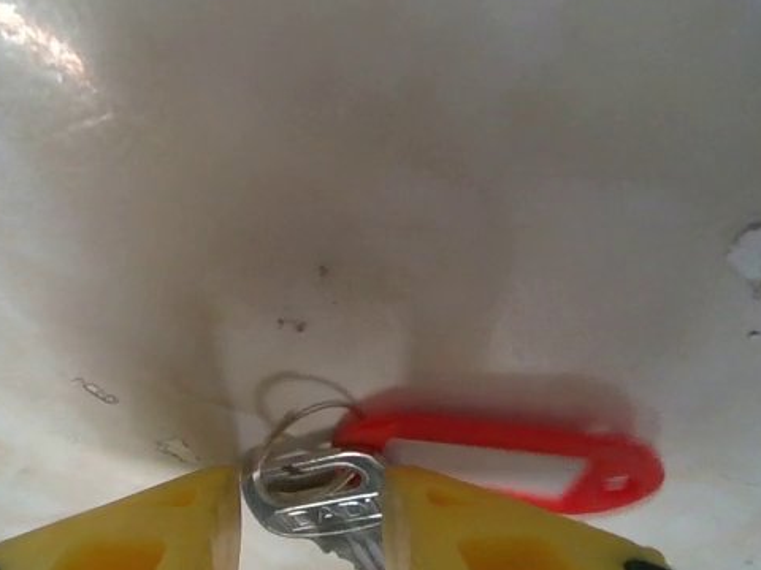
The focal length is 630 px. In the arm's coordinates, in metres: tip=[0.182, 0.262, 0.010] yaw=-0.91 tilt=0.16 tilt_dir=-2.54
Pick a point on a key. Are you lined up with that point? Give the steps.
Key: at (313, 494)
Spot straight below the gripper: (313, 476)
Error right in the image ≈ 0.000 m
Error up in the image ≈ -0.005 m
Image right, in the arm's axes = (cos(yaw), sin(yaw)) = (cos(-0.91), sin(-0.91)) = (0.614, -0.790)
Image up, in the arm's axes = (-sin(yaw), cos(yaw)) = (0.790, 0.614)
Move = error right * image right + error up * image up = 0.000 * (0.614, -0.790) + (-0.005) * (0.790, 0.614) = (-0.004, -0.003) m
New position = tip + move = (0.182, 0.262) + (-0.004, -0.003) = (0.178, 0.259) m
Length of the move = sqrt((-0.004)^2 + (-0.003)^2) = 0.005 m
Lined up (within 0.02 m)? 0.005 < 0.02, so yes
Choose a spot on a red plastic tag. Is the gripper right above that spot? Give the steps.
Red plastic tag: at (500, 456)
Spot straight below the gripper: (313, 476)
Error right in the image ≈ 0.029 m
Error up in the image ≈ 0.003 m
Image right, in the arm's axes = (cos(yaw), sin(yaw)) = (cos(-0.91), sin(-0.91)) = (0.614, -0.790)
Image up, in the arm's axes = (-sin(yaw), cos(yaw)) = (0.790, 0.614)
Move = error right * image right + error up * image up = 0.029 * (0.614, -0.790) + 0.003 * (0.790, 0.614) = (0.020, -0.021) m
New position = tip + move = (0.182, 0.262) + (0.020, -0.021) = (0.202, 0.241) m
Length of the move = sqrt(0.020^2 + (-0.021)^2) = 0.029 m
Lined up (within 0.02 m)? 0.029 >= 0.02, so no
